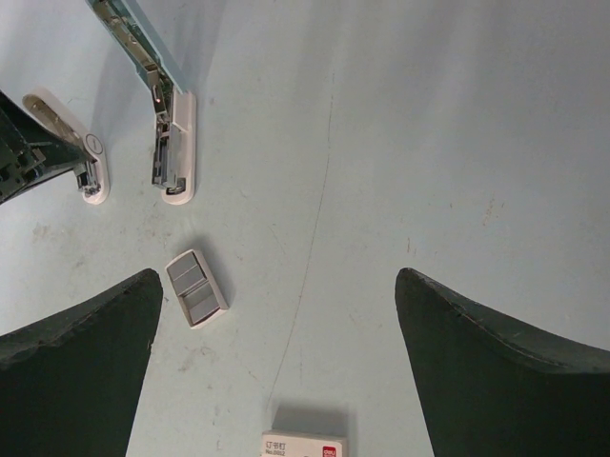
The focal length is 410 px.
Depth-wise, the open stapler @ column 177, row 152 or pixel column 28, row 403: which comes first?
Answer:
Pixel column 28, row 403
Estimate how far pixel column 254, row 332 lies from the open stapler @ column 177, row 152 in the physical scene. Report lengths in mm.
Answer:
Around 160 millimeters
Which lies at a shorter distance from the camera: pixel column 2, row 24 or pixel column 334, row 108?
Answer:
Pixel column 334, row 108
